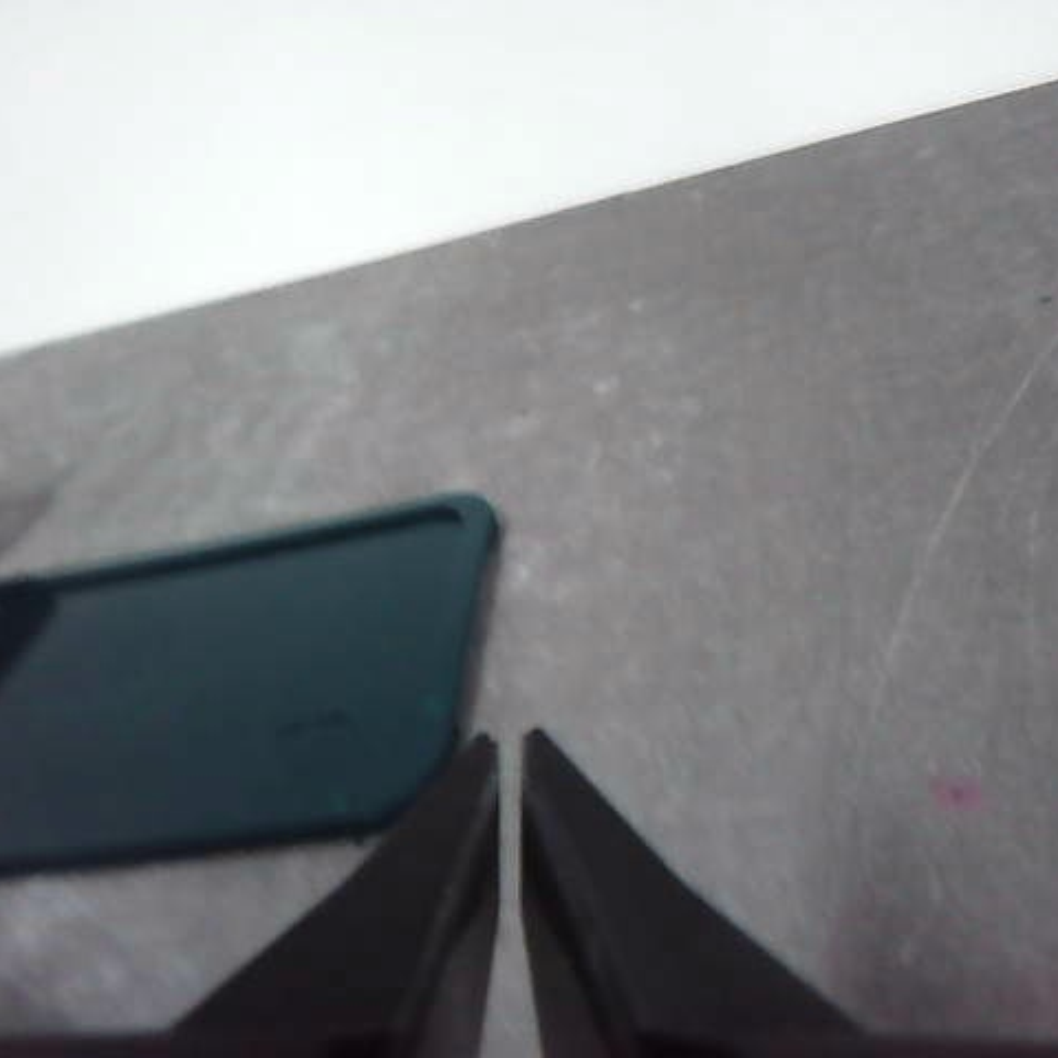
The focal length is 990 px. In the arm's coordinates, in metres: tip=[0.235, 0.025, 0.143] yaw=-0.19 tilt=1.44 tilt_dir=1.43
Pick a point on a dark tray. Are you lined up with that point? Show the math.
Dark tray: pixel (181, 686)
Where the gripper would land if it went straight down: below the image
Gap right in the image ≈ -0.160 m
Gap up in the image ≈ 0.195 m
Image right, in the arm's axes = (cos(yaw), sin(yaw)) = (cos(-0.19), sin(-0.19)) = (0.982, -0.189)
Image up, in the arm's axes = (-sin(yaw), cos(yaw)) = (0.189, 0.982)
Move = gap right × image right + gap up × image up = -0.160 × (0.982, -0.189) + 0.195 × (0.189, 0.982) = (-0.120, 0.222) m
Goal = tip + move = (0.235, 0.025) + (-0.120, 0.222) = (0.115, 0.247) m
Length of the move = √((-0.120)² + 0.222²) = 0.252 m
Lined up (within 0.02 m)? 0.252 ≥ 0.02, so no
